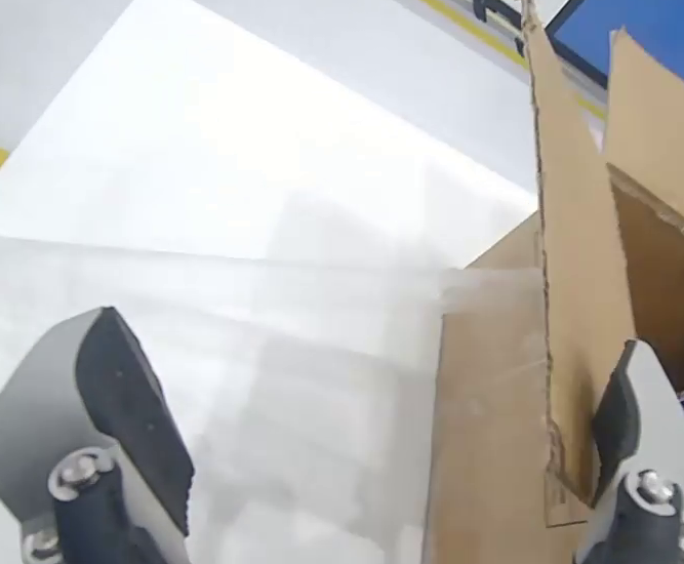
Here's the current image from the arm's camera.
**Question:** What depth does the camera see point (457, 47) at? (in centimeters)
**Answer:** About 209 cm.

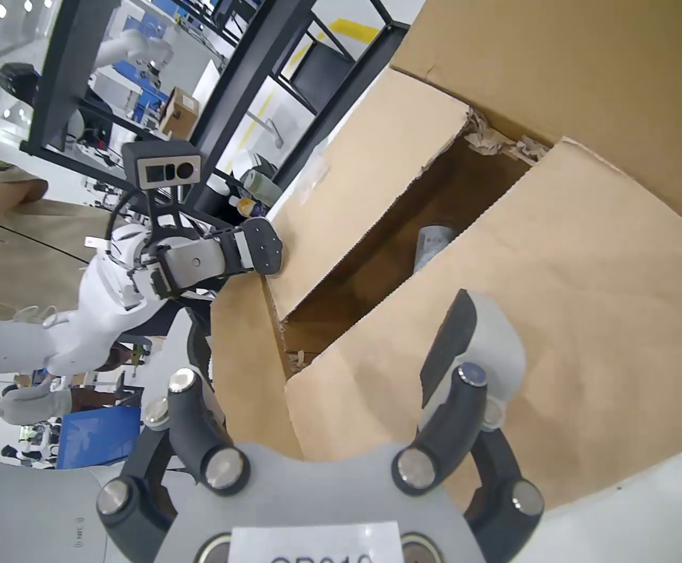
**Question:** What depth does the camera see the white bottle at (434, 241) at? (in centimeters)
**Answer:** About 29 cm.

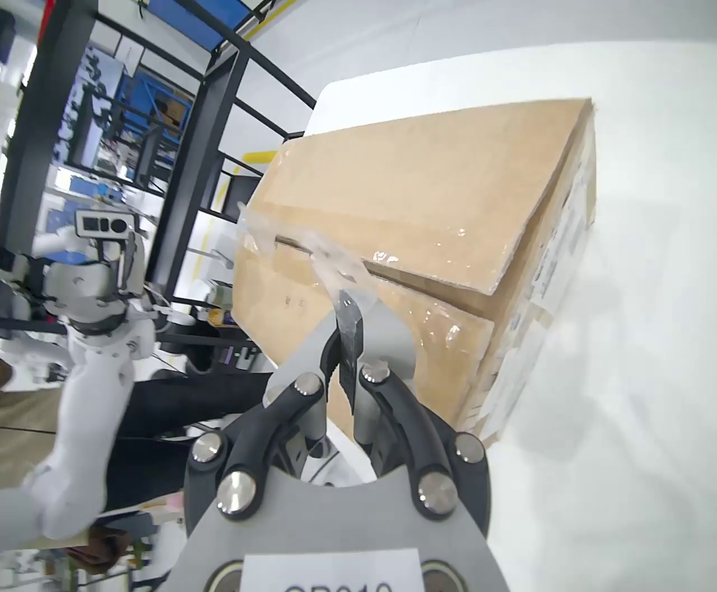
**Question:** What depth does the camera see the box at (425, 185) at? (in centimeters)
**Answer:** About 18 cm.

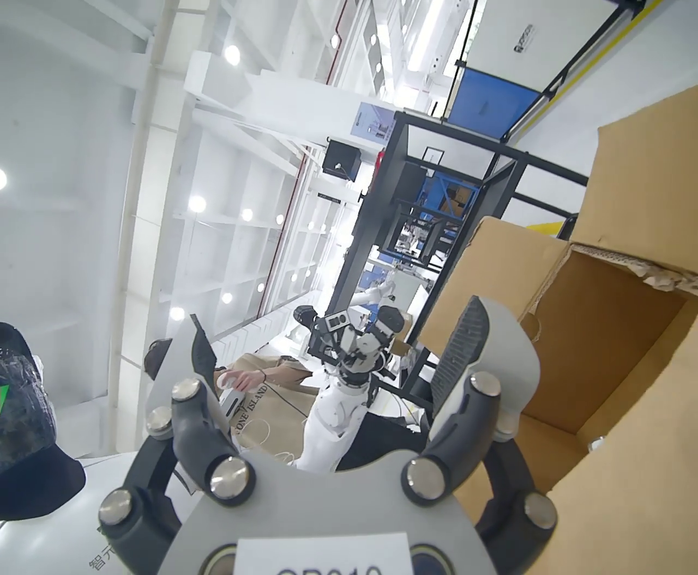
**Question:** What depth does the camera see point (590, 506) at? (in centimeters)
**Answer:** About 16 cm.

